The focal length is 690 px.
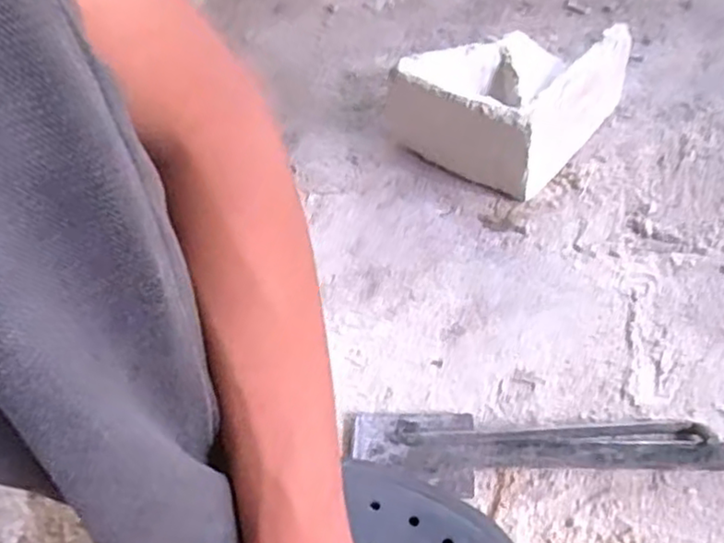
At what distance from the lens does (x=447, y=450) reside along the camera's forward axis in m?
0.52

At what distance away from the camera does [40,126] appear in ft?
0.56

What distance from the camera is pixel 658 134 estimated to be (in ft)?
2.46

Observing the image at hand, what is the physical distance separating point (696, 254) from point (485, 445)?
0.29 m

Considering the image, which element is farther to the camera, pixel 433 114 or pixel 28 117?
pixel 433 114

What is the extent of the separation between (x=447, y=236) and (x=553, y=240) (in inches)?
4.03

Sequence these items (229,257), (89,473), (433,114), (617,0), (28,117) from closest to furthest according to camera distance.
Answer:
(28,117), (89,473), (229,257), (433,114), (617,0)

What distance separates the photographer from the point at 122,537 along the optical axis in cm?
24.8

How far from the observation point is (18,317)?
0.18 metres

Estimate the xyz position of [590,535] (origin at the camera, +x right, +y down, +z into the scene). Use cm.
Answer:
(16.6, 19.1, 48.7)

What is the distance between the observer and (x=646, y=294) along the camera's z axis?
23.76 inches

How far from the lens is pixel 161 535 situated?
0.850 feet

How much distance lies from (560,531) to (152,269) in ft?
1.28

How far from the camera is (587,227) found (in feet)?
2.16

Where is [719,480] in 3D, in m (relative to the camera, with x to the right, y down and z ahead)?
(0.265, 0.155, 0.492)

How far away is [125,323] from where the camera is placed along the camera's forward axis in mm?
231

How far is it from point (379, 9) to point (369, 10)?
1.5 cm

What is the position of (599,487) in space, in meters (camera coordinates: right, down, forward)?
(0.180, 0.163, 0.509)

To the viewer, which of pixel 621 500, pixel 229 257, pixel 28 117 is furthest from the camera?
pixel 621 500

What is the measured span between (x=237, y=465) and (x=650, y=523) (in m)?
0.34

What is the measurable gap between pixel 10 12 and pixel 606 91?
2.225 feet

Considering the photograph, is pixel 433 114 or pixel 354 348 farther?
pixel 433 114
